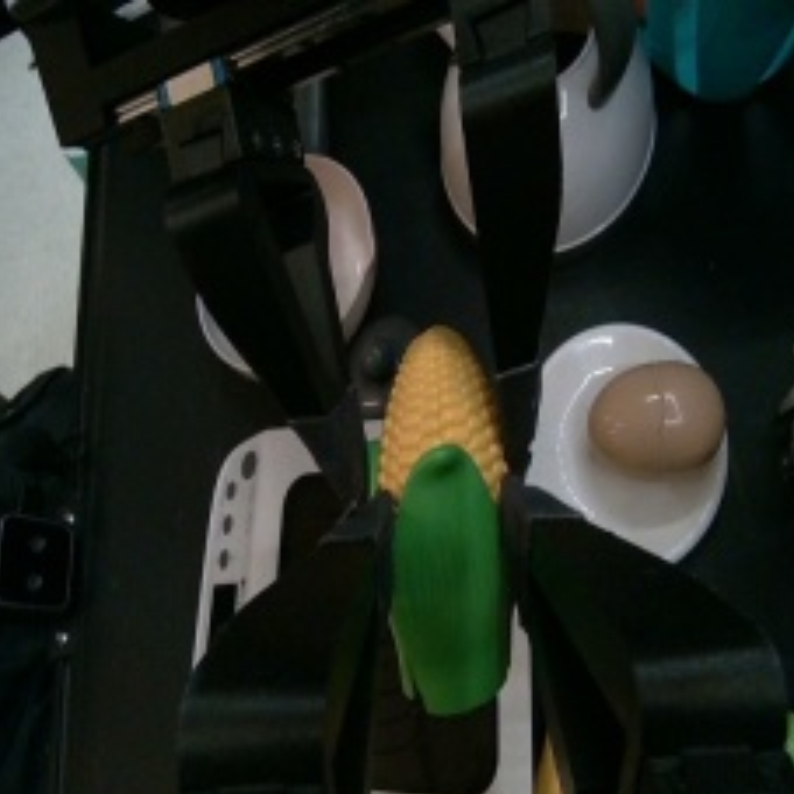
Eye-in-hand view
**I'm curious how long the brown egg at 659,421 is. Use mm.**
Best guess, 55 mm.

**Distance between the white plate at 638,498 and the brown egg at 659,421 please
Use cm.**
I get 3.4 cm.

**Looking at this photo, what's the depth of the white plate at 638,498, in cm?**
Maybe 25.4 cm.

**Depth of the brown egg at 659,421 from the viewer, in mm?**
The brown egg at 659,421 sits about 233 mm away.

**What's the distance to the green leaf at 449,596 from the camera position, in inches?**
5.3 in from the camera.

